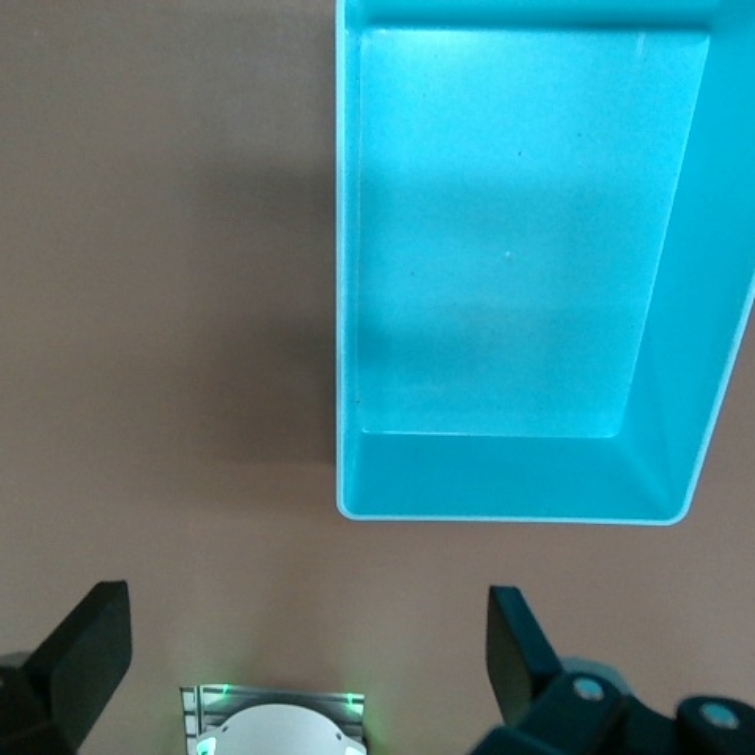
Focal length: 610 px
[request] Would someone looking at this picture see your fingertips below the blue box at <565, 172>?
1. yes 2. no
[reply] 1.
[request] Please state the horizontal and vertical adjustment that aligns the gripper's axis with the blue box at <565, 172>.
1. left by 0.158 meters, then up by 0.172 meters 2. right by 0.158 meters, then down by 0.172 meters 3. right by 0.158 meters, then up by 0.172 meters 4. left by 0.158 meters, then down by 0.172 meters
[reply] 3.
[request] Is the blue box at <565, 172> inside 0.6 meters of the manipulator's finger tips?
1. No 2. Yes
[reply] 2.
